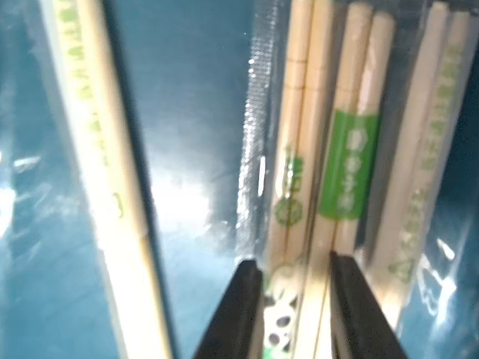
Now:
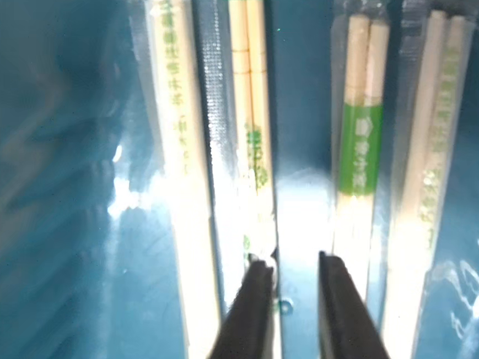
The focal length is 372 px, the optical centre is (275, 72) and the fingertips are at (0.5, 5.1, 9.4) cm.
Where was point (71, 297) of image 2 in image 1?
out of view
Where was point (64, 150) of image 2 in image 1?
out of view
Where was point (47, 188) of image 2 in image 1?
out of view
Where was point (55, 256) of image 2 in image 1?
out of view
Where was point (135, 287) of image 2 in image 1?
[32, 318]
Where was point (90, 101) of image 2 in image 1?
out of view
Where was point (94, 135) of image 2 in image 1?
out of view
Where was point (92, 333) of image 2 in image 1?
out of view
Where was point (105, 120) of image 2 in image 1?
out of view
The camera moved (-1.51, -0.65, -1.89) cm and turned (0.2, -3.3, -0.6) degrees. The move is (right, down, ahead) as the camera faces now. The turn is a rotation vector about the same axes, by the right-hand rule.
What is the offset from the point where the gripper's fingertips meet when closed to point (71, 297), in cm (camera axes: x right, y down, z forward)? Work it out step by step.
Same point in image 1: out of view, so can't triangulate
Depth by eye ≈ 12.5 cm
Right of the camera ≈ -6.9 cm
Down from the camera ≈ 7.1 cm
From the fingertips = (right, down, depth) − fingertips = (-6.9, 7.1, 12.5) − (0.5, 5.1, 9.4) = (-7.4, 2.0, 3.1) cm
Would closing now pinch that exact spot? no
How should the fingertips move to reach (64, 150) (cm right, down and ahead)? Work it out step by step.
Same point in image 1: out of view, so can't triangulate
Depth by eye ≈ 11.1 cm
Right of the camera = (x − centre x) × depth / focal length = (64 − 275) × 11.1 / 372 = -6.3 cm
Down from the camera = (y − centre y) × depth / focal length = (150 − 72) × 11.1 / 372 = 2.3 cm
From the fingertips = (right, down, depth) − fingertips = (-6.3, 2.3, 11.1) − (0.5, 5.1, 9.4) = (-6.8, -2.8, 1.7) cm
Would closing now pinch that exact spot? no
